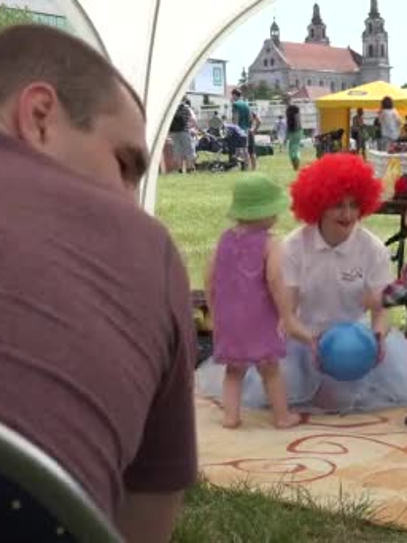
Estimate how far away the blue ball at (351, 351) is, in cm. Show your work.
Edge pixels: (316, 352), (378, 352)
Physical span ≈ 31.1 cm
Span in the image = 378 - 316 = 62 px
Focal length ≈ 1090 px
Depth = focal length · physical span / span in the image = 1090 · 31.1 / 62 = 546.8 cm
